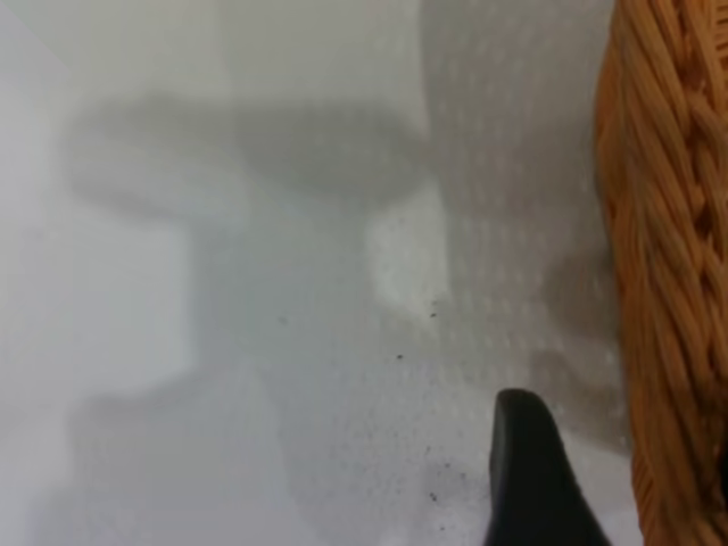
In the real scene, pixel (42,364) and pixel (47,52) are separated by 0.08 metres, point to point.
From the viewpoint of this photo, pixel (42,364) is 0.18 metres away.
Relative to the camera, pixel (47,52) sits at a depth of 0.18 metres.
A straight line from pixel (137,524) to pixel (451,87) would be 0.15 metres long.
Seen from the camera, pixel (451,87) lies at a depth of 0.20 metres.
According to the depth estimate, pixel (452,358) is 0.21 metres from the camera.
